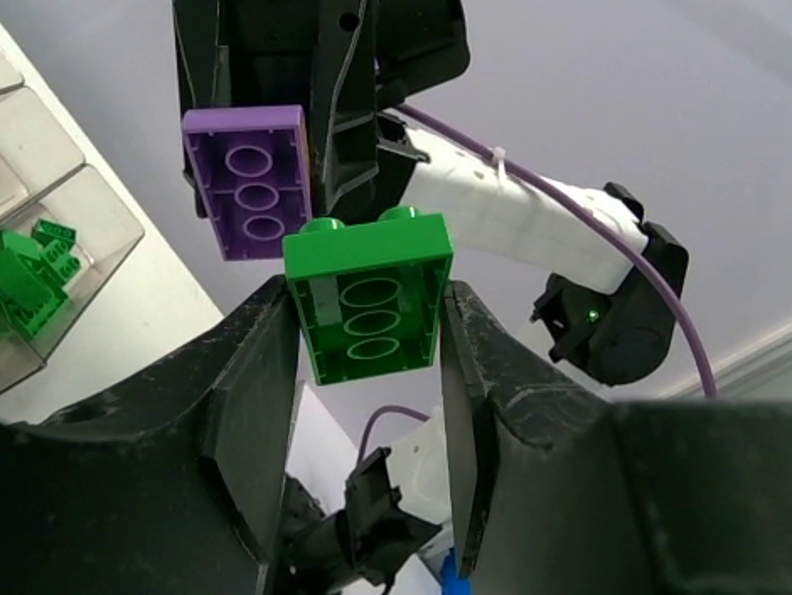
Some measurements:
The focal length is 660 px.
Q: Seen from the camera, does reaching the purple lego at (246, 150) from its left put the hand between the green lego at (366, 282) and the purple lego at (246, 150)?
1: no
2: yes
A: 1
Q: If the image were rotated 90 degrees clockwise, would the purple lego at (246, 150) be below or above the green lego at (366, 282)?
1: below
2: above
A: 2
